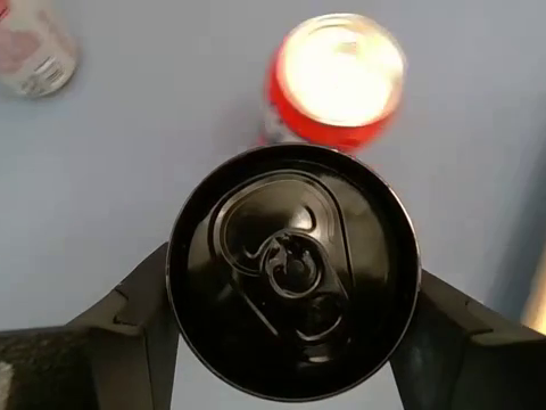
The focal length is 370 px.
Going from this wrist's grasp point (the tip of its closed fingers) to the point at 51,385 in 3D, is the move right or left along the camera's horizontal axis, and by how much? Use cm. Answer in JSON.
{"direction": "left", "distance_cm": 2.7}

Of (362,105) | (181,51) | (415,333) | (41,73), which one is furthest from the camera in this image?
(181,51)

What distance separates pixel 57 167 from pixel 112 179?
0.042 metres

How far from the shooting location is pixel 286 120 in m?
0.175

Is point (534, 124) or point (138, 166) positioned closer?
point (138, 166)

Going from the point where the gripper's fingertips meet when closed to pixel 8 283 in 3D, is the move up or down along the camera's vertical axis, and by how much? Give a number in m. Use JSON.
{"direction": "down", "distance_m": 0.037}

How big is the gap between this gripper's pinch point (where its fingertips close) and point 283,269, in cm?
3.1

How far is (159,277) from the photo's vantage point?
0.083 m

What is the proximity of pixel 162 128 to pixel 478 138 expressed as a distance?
254 mm

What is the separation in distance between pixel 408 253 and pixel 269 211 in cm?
3.2

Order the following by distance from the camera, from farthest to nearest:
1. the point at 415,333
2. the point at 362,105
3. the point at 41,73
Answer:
the point at 41,73, the point at 362,105, the point at 415,333

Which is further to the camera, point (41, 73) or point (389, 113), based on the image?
point (41, 73)

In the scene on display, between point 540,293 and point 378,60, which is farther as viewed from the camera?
point 540,293

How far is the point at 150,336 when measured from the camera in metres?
0.064

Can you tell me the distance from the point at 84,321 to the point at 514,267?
0.324 meters

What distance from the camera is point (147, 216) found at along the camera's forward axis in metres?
0.272

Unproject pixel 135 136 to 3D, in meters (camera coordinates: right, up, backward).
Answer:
(-0.106, 0.053, -0.280)

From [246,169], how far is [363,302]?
0.127ft

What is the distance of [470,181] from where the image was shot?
0.303 meters

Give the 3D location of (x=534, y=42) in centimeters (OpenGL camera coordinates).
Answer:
(22.2, 13.8, -32.7)

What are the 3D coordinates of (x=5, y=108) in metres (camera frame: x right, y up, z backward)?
(-0.207, 0.074, -0.272)

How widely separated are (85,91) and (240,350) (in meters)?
0.273

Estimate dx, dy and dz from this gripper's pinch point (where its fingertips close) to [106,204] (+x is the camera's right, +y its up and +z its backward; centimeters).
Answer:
(-12.9, 2.0, -16.1)

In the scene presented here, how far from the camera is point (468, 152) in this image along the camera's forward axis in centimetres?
30.7

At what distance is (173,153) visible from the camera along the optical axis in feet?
0.923

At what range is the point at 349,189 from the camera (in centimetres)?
8.4

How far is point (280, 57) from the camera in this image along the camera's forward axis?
17.1 centimetres
